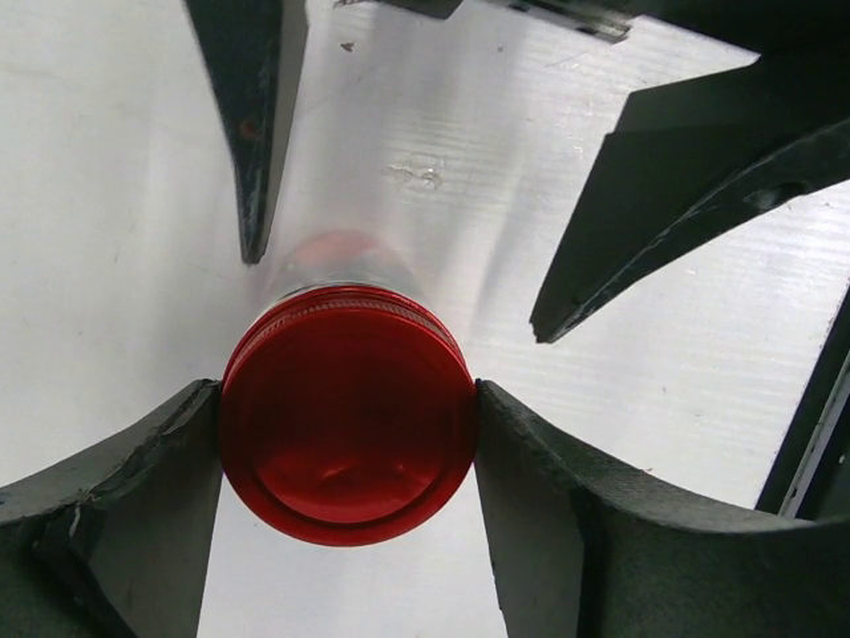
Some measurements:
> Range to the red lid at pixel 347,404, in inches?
5.2
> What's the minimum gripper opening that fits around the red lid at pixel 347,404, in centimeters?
5.8
